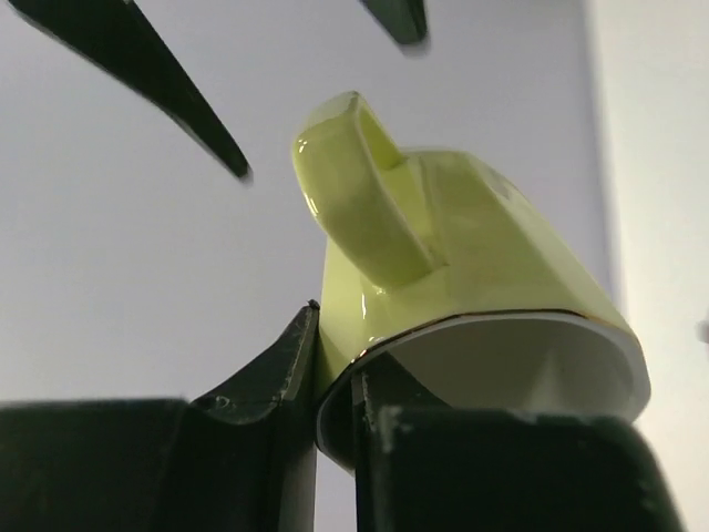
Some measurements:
Can you tell me which is farther away, the surface at x=492, y=165 or the surface at x=569, y=391? -> the surface at x=492, y=165
Looking at this photo, what's the depth of the surface at x=95, y=84? -> 683 mm
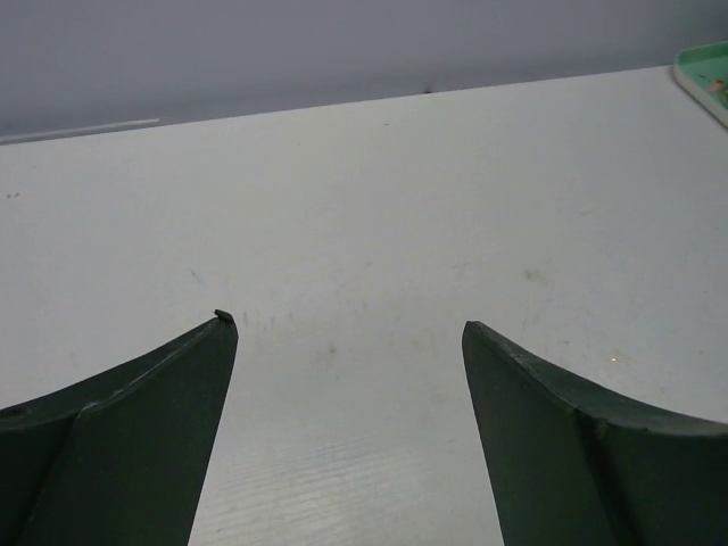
Can you tell me which is farther away, the surface at x=645, y=245 or the surface at x=543, y=96? -> the surface at x=543, y=96
Looking at this photo, what's the depth of the surface at x=201, y=367? -> 121 mm
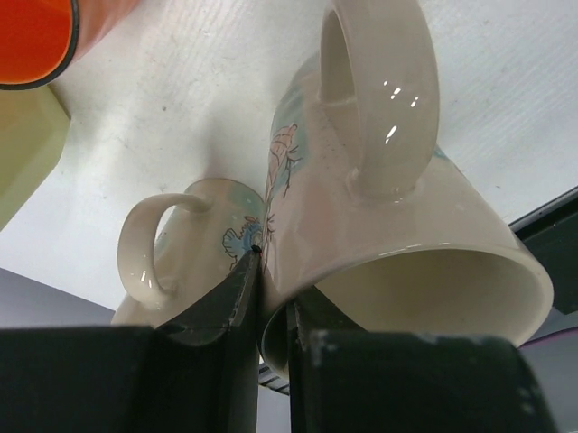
Can you tell me which is farther away, the surface at x=15, y=325 or the surface at x=413, y=223? -> the surface at x=15, y=325
Looking at this photo, what's the depth of the surface at x=127, y=88? -> 230 mm
